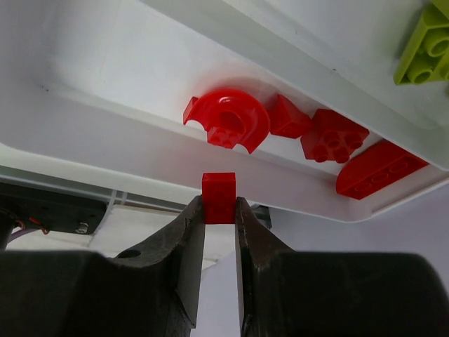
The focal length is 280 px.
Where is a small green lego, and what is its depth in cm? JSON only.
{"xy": [424, 60], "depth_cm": 12.8}
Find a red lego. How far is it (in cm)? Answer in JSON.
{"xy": [386, 163], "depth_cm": 20.0}
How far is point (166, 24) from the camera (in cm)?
12.5
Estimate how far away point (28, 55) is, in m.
0.130
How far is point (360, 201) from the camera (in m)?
0.243
